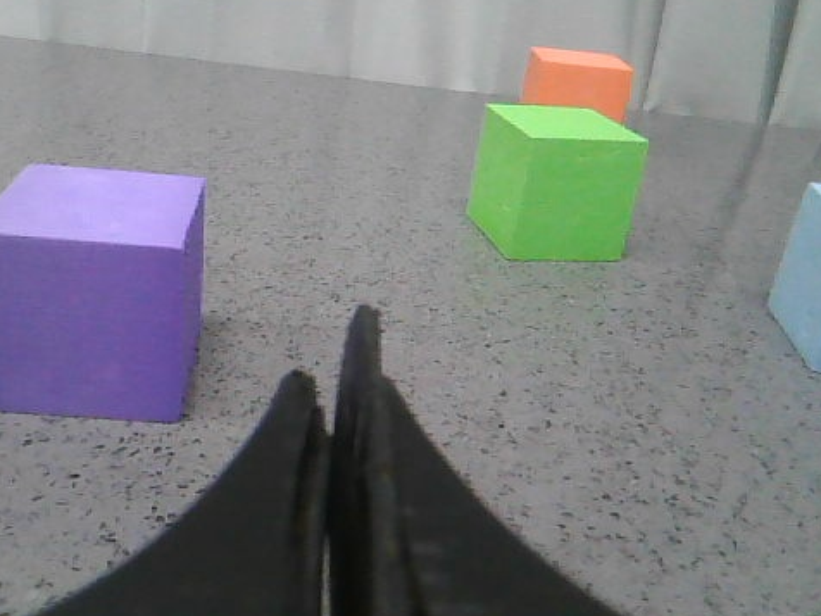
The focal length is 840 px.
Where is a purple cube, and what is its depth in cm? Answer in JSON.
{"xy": [87, 256], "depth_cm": 23.8}
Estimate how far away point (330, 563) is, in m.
0.109
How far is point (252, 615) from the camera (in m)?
0.062
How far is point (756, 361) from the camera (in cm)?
33.8
